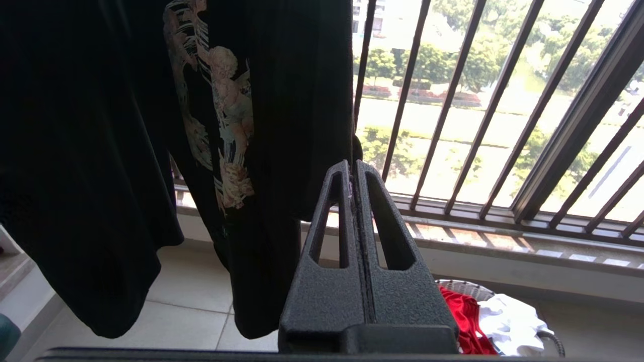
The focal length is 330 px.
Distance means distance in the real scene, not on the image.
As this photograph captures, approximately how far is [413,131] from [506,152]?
0.998 ft

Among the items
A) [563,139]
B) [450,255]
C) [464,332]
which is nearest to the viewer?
[464,332]

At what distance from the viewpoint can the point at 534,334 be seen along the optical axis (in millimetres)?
818

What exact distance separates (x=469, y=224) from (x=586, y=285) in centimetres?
50.3

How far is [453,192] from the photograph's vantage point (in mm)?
1121

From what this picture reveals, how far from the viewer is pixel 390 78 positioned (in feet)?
3.045

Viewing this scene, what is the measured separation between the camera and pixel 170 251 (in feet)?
4.386

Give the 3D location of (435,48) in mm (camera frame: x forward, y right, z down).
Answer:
(858, 296, -350)

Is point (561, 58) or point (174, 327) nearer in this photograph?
point (561, 58)

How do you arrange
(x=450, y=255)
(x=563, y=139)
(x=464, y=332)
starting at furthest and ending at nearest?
(x=450, y=255) → (x=563, y=139) → (x=464, y=332)

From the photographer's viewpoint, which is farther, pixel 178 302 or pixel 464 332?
pixel 178 302

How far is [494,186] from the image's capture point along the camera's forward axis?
1.114 meters

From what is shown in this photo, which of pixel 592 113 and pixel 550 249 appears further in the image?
pixel 550 249

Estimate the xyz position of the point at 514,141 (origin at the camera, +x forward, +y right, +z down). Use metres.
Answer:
(1.014, 0.593, -0.126)

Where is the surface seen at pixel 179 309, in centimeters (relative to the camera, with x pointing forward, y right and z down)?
(118.2, -51.0, 45.8)

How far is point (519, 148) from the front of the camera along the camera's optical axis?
100.1 cm

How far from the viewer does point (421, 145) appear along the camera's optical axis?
106.2 cm

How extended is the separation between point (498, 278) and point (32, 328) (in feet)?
5.291

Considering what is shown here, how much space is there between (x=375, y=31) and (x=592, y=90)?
23.99 inches

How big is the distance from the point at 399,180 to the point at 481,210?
0.996 ft

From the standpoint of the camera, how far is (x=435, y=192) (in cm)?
119.9

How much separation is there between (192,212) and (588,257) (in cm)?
139.3

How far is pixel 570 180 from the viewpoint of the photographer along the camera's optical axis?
109.2cm
